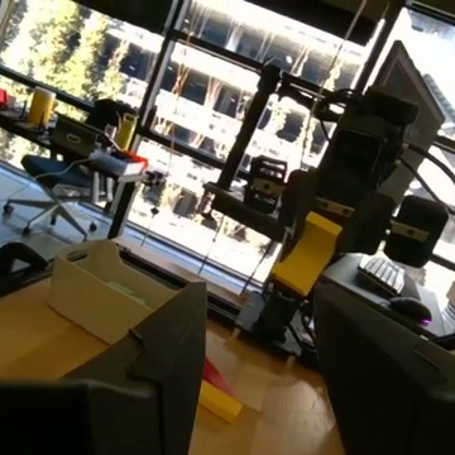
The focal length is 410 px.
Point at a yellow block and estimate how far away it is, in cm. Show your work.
Position in the image: (324, 234)
Edge pixels: (295, 245), (326, 264)
Span in the image = sqrt((326 - 295)^2 + (264 - 245)^2) = 36 px
Physical span ≈ 3.7 cm
Distance from the camera = focal length * physical span / span in the image = 410 * 3.7 / 36 = 42.1 cm
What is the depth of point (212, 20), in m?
3.318
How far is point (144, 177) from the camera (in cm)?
238.2
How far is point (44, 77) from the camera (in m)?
3.599
